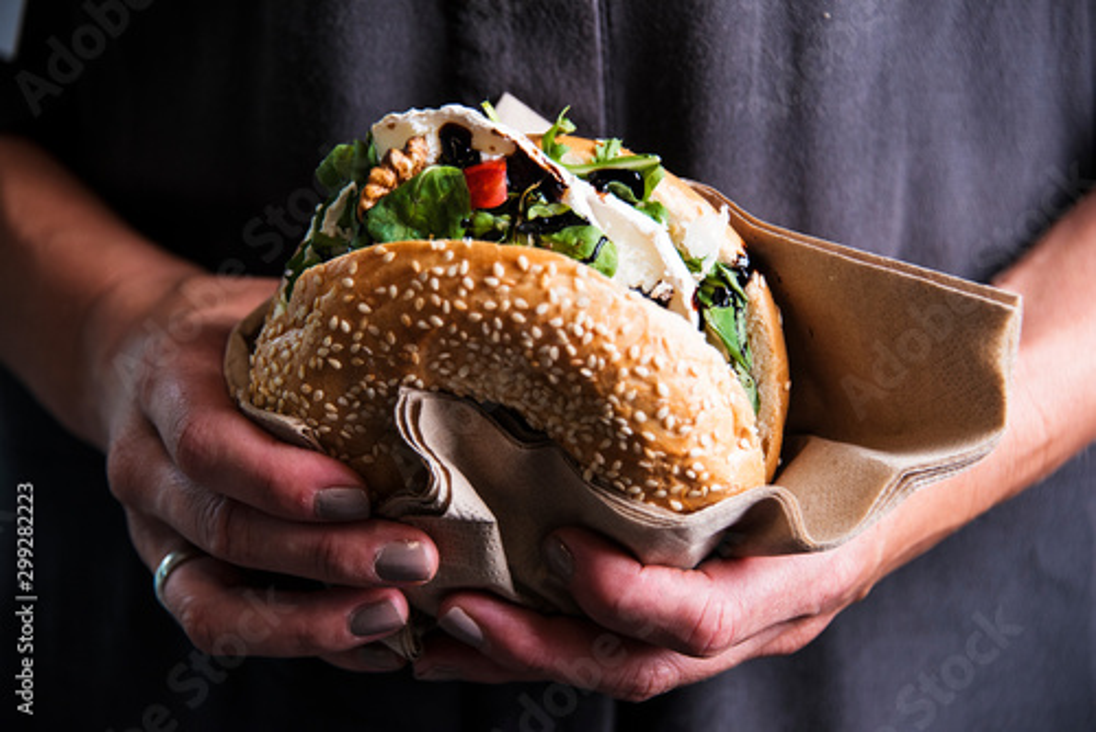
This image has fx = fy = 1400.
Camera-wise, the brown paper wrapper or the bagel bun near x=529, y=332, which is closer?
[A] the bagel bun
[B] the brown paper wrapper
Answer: [A]
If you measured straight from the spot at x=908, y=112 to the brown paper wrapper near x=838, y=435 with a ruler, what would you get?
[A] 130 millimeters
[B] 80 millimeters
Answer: [A]
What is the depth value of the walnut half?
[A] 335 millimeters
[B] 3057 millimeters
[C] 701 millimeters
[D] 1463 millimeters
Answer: [A]
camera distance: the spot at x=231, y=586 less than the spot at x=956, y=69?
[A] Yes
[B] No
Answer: [A]
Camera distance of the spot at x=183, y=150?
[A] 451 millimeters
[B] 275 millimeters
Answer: [A]
